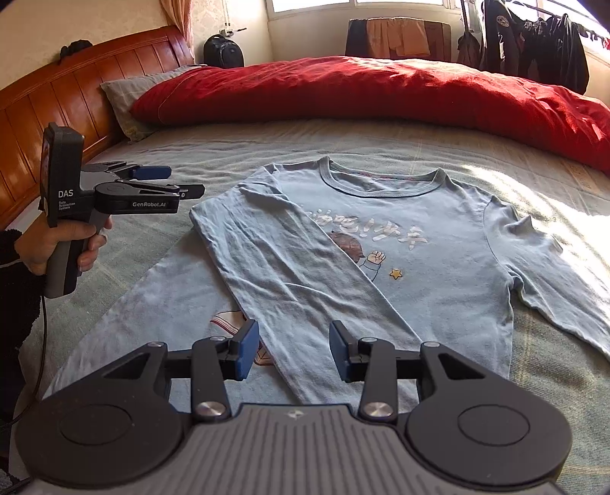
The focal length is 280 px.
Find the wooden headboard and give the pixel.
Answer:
(57, 103)

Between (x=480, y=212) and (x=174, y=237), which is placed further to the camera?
(x=174, y=237)

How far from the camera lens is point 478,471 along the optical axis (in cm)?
3.2

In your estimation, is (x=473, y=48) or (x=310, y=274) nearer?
(x=310, y=274)

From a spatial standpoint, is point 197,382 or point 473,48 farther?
point 473,48

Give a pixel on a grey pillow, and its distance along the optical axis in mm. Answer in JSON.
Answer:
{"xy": [130, 99], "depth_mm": 980}

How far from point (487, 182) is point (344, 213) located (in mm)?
240

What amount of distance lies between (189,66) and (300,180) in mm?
1467

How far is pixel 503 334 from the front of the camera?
17.4cm

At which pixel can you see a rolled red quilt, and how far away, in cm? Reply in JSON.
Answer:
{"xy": [381, 91], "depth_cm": 56.2}

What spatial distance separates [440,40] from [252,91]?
1.363 m

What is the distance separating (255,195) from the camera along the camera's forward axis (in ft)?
1.242

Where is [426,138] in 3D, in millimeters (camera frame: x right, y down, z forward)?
(273, -255, 503)

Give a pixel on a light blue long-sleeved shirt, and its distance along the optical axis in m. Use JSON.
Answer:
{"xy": [419, 236], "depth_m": 0.273}

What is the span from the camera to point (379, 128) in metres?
0.573

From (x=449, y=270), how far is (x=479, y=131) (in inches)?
20.00

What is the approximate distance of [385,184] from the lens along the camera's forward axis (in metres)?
0.376

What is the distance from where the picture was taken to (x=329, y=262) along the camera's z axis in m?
0.267

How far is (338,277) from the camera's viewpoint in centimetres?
25.3

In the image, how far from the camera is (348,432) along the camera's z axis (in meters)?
0.050

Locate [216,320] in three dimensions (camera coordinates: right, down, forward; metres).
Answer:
(-0.069, 0.052, 0.240)
